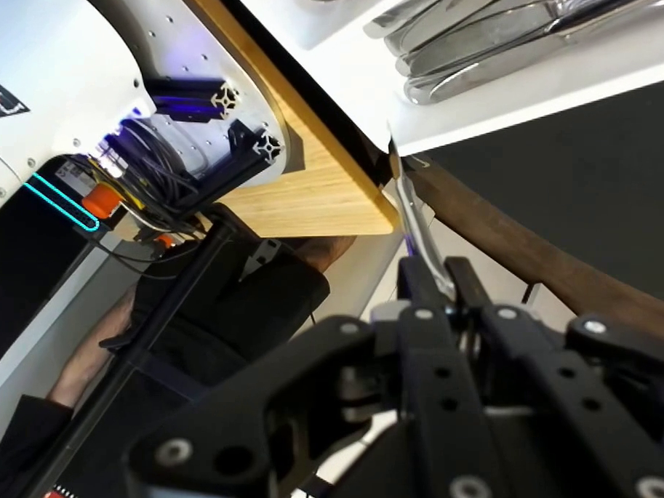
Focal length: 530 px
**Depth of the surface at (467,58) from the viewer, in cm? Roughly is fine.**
33 centimeters

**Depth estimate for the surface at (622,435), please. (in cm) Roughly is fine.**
8 centimeters

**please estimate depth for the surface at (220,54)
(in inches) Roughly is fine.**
18 inches

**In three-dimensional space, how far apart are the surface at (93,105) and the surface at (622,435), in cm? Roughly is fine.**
50 centimeters

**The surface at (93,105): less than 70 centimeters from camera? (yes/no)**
yes

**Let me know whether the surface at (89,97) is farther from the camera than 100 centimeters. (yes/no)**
no

